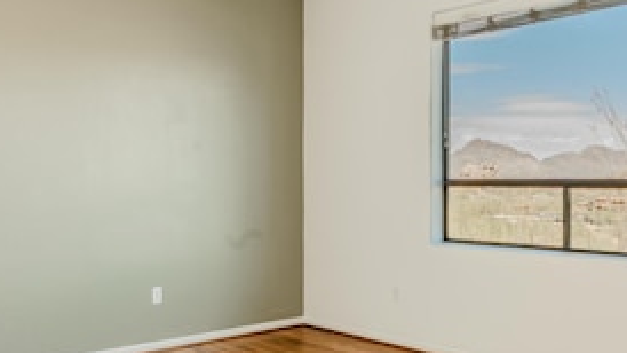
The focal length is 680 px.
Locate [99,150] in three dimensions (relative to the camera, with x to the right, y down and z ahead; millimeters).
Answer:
(-1365, -165, 4299)

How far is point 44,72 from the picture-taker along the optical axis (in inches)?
160

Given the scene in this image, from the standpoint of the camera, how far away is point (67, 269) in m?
4.13

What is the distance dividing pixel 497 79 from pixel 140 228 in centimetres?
253

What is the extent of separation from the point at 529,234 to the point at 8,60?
3281 millimetres

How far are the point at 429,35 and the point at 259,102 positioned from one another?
1.38 metres

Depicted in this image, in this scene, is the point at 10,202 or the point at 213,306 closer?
the point at 10,202

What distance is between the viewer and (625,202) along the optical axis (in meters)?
3.82

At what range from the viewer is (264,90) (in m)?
5.22

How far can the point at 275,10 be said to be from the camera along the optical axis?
5.30 metres

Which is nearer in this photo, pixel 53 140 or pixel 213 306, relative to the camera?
pixel 53 140

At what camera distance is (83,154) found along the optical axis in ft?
13.8

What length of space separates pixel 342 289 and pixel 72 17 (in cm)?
271

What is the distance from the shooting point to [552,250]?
160 inches

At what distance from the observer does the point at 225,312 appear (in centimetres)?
494

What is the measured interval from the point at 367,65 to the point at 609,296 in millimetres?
2302

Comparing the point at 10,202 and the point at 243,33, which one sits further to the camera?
the point at 243,33

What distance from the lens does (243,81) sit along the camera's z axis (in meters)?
5.09

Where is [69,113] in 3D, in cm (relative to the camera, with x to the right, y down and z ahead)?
(-151, -39, 417)

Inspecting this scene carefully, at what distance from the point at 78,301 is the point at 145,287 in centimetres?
46

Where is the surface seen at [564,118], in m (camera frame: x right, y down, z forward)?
(1.49, -0.34, 4.09)
